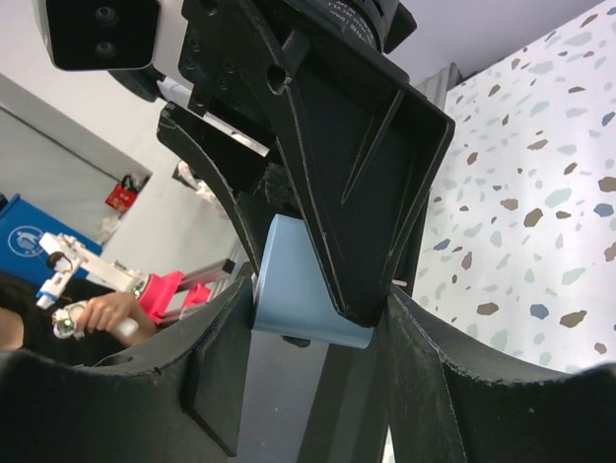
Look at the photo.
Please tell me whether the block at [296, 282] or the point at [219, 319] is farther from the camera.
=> block at [296, 282]
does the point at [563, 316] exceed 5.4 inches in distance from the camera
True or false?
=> True
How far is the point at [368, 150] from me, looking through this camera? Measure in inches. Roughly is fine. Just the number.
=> 5
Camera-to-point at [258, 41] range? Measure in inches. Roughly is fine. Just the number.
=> 5
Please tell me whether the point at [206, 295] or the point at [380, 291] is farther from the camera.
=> point at [206, 295]
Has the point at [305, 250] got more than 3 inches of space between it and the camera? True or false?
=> True
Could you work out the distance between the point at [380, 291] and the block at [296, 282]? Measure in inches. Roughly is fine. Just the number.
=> 1
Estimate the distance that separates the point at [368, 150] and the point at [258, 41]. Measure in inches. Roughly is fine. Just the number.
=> 2
